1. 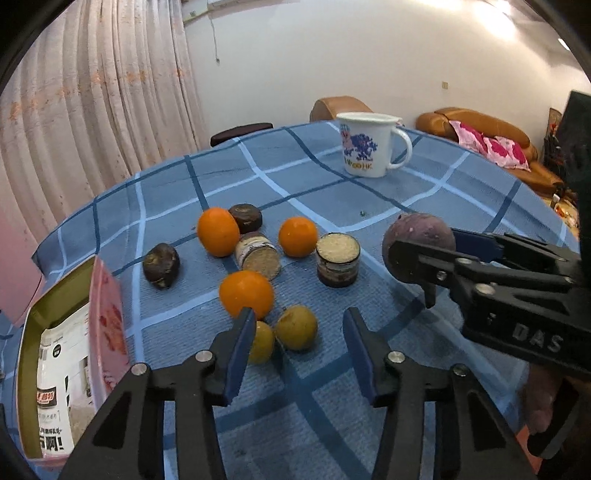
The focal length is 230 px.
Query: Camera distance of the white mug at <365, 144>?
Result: 11.5 in
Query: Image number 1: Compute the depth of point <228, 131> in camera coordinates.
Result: 77.0 in
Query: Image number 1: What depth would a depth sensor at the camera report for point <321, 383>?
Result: 4.7 in
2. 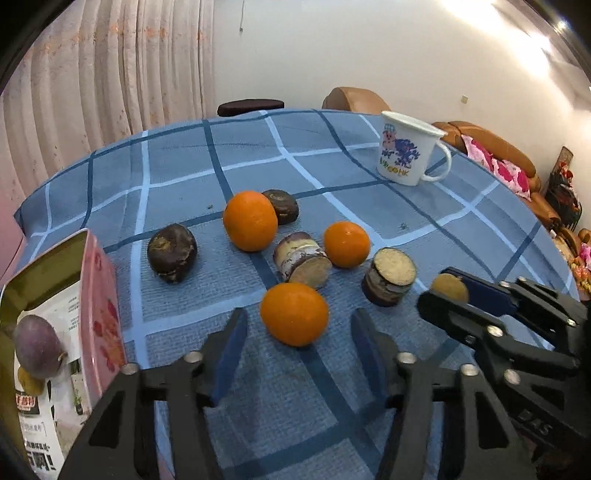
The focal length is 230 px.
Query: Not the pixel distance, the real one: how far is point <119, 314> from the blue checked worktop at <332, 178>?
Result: 11.1 in
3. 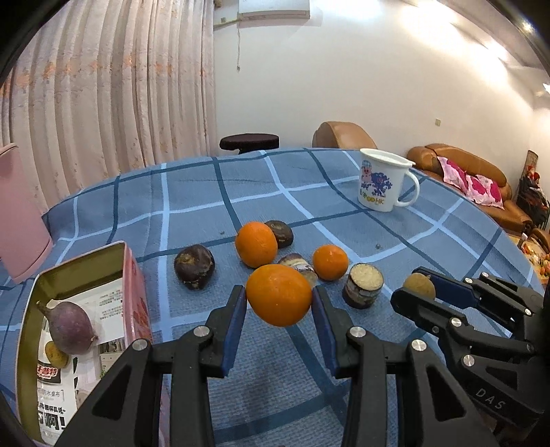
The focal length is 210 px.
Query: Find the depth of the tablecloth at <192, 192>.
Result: 13.7 in
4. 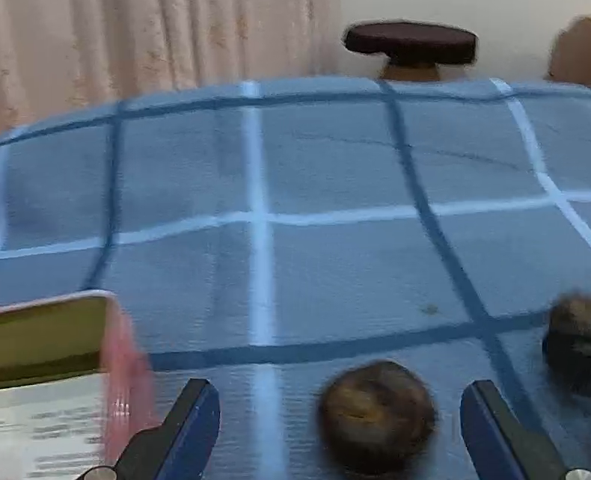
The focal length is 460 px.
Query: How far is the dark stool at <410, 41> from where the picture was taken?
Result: 70.9 in
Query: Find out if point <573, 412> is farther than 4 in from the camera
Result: yes
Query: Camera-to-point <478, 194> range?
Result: 11.7 in
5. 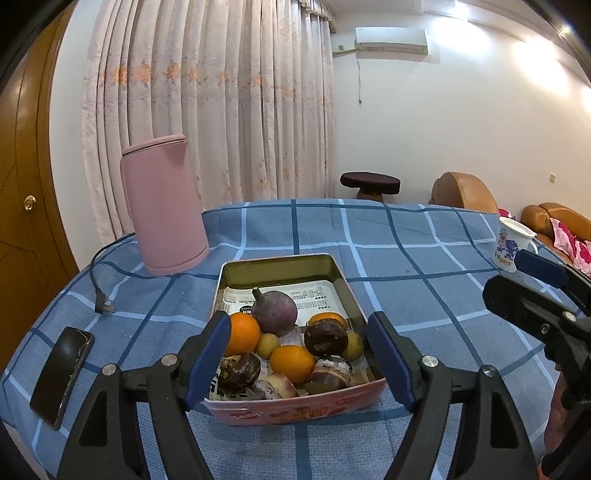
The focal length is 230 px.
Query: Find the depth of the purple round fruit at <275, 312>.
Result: 8.6 in
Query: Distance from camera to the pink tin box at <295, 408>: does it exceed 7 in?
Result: no
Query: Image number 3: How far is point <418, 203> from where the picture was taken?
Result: 13.5 in
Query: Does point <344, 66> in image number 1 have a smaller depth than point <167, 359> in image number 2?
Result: no
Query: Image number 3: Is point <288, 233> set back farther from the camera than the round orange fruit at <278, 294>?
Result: yes
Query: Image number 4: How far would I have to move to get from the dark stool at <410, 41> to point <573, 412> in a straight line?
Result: 75.7 in
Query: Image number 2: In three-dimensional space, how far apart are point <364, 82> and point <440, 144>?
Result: 91.4 in
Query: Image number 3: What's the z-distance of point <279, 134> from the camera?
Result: 92.3 in
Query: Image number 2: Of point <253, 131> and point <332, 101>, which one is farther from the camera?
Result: point <332, 101>
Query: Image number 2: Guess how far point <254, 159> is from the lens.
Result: 12.0 in
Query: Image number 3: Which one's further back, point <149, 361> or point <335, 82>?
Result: point <335, 82>
